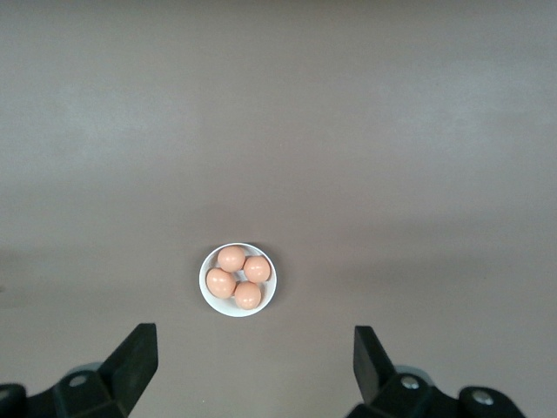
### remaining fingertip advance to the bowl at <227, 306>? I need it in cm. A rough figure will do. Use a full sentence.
The fingertips would come level with the bowl at <227, 306> after a forward move of 36 centimetres.

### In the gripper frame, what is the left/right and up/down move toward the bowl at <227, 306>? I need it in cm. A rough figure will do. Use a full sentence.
The alignment correction needed for the bowl at <227, 306> in the gripper's own frame is 7 centimetres to the left and 13 centimetres down.

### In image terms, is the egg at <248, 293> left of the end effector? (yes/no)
yes

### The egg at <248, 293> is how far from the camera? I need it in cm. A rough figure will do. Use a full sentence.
The distance from the camera to the egg at <248, 293> comes out to 51 centimetres.

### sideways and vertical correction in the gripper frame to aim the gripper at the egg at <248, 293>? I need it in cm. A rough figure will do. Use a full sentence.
The sideways and vertical offset from the gripper's axis to the egg at <248, 293> is 4 centimetres to the left and 11 centimetres down.

